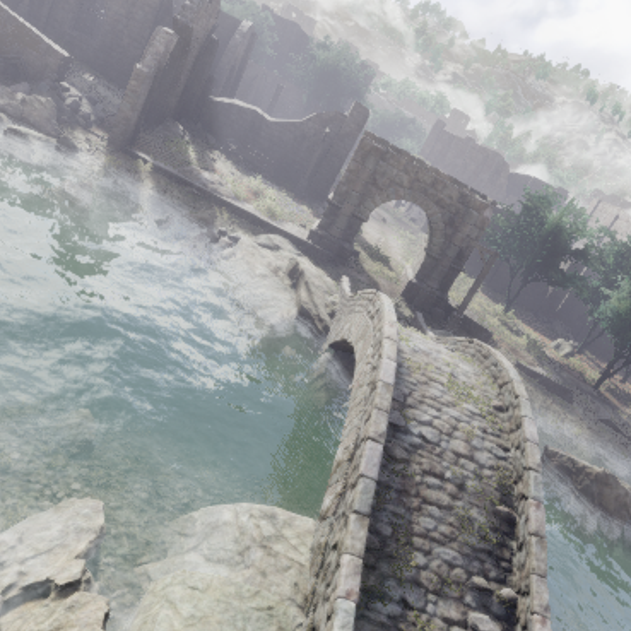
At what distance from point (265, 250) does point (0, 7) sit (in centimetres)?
1594

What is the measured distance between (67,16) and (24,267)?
24.2 meters

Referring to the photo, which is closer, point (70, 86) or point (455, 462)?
point (455, 462)

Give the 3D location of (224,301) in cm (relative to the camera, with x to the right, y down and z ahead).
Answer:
(-328, -56, 2094)

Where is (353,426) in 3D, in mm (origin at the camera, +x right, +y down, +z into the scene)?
(861, 2360, 11771)

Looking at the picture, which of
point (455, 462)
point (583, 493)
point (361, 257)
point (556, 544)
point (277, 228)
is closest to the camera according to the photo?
point (455, 462)

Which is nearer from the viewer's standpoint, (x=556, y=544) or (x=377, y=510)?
(x=377, y=510)

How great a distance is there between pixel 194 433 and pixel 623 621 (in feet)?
46.4

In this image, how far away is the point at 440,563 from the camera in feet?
33.2

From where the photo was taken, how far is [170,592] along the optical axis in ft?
27.5

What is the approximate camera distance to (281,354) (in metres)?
19.8

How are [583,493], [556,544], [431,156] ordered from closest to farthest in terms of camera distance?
[556,544], [583,493], [431,156]

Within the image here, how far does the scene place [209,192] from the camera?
1046 inches

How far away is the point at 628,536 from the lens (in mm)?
20703

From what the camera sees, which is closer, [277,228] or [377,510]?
[377,510]

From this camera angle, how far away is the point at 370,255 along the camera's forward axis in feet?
102

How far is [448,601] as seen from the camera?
9751mm

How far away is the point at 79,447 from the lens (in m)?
12.1

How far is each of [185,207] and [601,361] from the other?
36.9 m

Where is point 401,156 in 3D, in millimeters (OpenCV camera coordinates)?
(4249, -7771, 26096)

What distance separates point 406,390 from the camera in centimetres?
1258

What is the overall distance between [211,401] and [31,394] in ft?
15.5

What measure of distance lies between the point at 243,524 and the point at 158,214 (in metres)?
16.8
